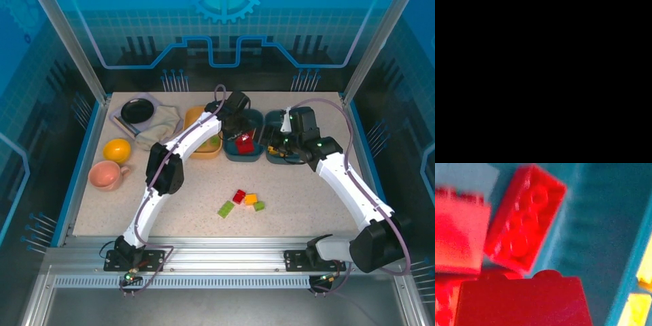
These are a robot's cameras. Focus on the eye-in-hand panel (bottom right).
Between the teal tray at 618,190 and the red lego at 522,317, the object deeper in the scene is the teal tray.
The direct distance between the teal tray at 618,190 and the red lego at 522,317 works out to 13.8 centimetres.
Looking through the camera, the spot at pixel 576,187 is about 20.3 centimetres away.
